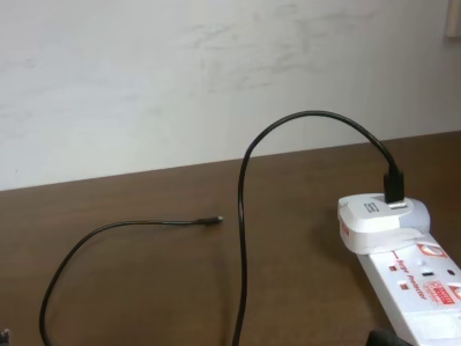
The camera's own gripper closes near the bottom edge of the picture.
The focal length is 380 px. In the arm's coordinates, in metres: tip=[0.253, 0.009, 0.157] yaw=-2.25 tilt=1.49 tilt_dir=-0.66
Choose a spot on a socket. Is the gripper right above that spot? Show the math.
Socket: at (426, 288)
Going straight down, the gripper lands: below the image
Error right in the image ~ 0.161 m
Error up in the image ~ 0.154 m
Image right, in the arm's axes = (cos(yaw), sin(yaw)) = (cos(-2.25), sin(-2.25)) = (-0.628, -0.778)
Image up, in the arm's axes = (-sin(yaw), cos(yaw)) = (0.778, -0.628)
Move = error right * image right + error up * image up = 0.161 * (-0.628, -0.778) + 0.154 * (0.778, -0.628) = (0.019, -0.222) m
Goal = tip + move = (0.253, 0.009) + (0.019, -0.222) = (0.272, -0.213) m
Distance to move = sqrt(0.019**2 + (-0.222)**2) = 0.223 m
Lined up (within 0.02 m)? 0.223 >= 0.02, so no
